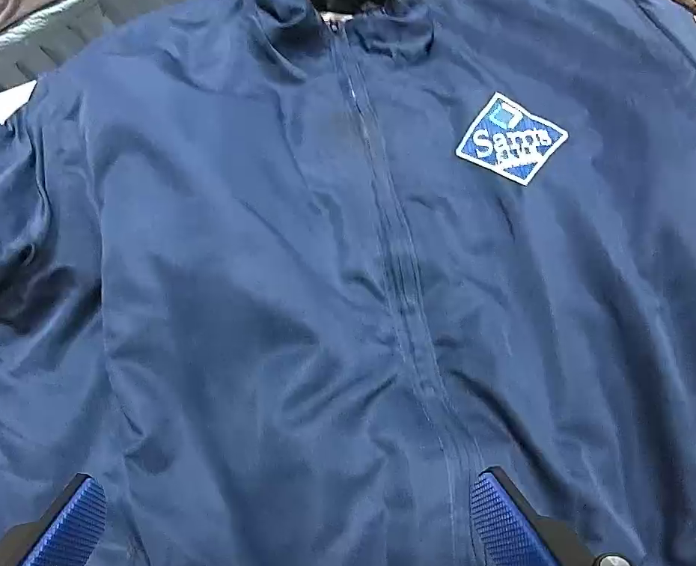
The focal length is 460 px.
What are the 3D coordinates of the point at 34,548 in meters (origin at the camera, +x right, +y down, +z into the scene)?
(-0.059, 0.050, 0.062)

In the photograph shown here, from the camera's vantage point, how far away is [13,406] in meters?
0.194

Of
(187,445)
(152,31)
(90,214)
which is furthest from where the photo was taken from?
(152,31)

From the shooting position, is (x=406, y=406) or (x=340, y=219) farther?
(x=340, y=219)

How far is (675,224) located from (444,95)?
0.162 m

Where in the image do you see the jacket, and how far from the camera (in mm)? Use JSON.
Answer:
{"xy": [291, 302], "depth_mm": 206}

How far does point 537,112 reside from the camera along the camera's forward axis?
252mm

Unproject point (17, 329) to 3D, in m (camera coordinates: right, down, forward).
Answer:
(-0.184, 0.021, 0.210)

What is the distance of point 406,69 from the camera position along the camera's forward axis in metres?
0.301

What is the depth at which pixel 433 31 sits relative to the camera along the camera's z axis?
0.997ft

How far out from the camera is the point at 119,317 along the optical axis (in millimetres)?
205

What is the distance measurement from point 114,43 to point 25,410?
0.275 m

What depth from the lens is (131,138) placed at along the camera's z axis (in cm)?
23.7

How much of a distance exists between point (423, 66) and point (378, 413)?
24.1 cm

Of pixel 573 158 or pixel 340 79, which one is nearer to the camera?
pixel 573 158

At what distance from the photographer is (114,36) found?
0.296 m

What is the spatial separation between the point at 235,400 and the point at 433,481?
9.6cm

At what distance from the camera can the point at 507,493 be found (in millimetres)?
94
